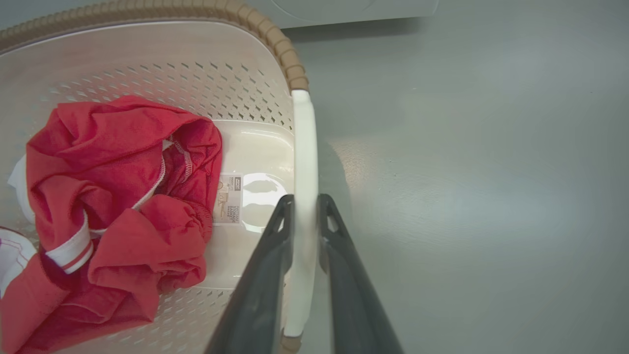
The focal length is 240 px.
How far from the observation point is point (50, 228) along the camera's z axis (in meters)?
0.162

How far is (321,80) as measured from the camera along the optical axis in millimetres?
237

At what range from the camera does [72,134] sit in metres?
0.195

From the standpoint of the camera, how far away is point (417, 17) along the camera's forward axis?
0.219 meters

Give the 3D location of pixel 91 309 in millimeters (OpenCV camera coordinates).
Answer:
(-164, 84, 170)

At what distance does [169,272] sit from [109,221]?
2.49 inches

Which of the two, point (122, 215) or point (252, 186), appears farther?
point (252, 186)

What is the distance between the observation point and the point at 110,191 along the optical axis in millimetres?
199

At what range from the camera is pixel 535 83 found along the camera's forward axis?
0.641 feet

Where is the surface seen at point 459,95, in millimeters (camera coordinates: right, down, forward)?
(125, -87, 208)

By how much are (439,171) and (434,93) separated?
7.0 centimetres

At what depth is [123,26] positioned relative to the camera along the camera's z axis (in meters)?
0.155

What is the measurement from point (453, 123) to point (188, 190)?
0.258 m

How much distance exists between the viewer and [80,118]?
195 millimetres

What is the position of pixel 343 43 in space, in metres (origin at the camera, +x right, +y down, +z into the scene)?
(0.027, -0.149, 0.236)

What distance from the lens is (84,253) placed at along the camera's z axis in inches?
6.79

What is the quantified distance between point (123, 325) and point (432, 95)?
12.65 inches

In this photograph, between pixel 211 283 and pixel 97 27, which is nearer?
pixel 97 27

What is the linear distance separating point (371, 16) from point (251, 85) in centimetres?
13.9

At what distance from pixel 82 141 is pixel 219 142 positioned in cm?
11.0
